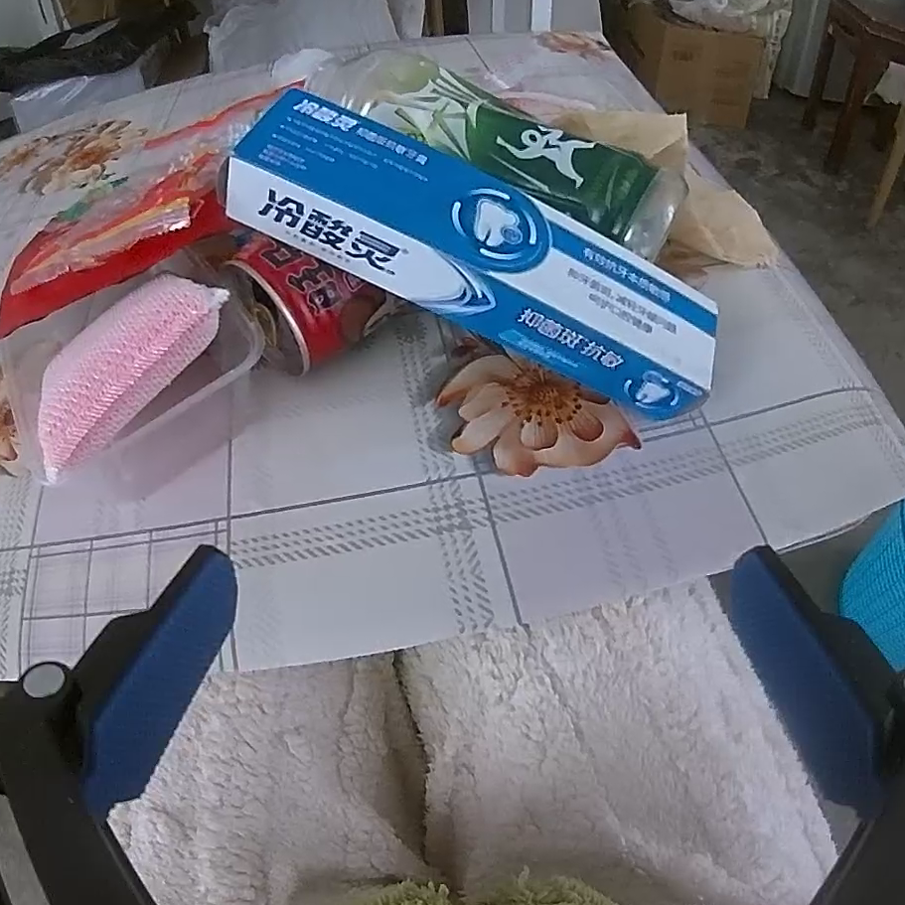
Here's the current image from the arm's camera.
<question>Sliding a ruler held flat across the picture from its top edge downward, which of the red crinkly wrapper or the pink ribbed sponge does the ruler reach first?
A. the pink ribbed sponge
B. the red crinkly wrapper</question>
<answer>B</answer>
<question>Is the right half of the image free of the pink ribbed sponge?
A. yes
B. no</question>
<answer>A</answer>
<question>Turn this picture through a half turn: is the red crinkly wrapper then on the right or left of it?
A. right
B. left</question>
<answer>A</answer>
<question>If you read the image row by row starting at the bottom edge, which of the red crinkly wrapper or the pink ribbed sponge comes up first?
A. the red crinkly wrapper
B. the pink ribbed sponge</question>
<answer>B</answer>
